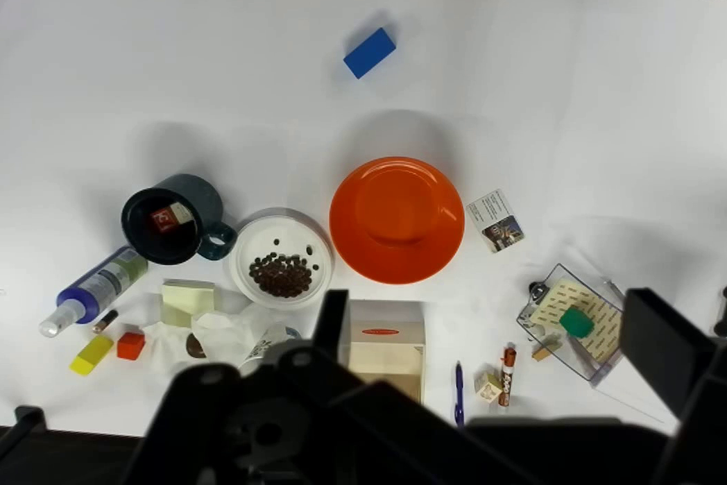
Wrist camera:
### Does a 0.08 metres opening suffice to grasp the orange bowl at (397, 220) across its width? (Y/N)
N

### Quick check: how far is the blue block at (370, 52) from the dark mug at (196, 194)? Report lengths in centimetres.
28.4 centimetres

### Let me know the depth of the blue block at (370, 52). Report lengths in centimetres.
59.1 centimetres

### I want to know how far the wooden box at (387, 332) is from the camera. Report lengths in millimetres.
742 millimetres

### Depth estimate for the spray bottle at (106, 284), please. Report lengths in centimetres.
65.4 centimetres

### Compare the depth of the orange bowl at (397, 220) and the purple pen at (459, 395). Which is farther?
the purple pen

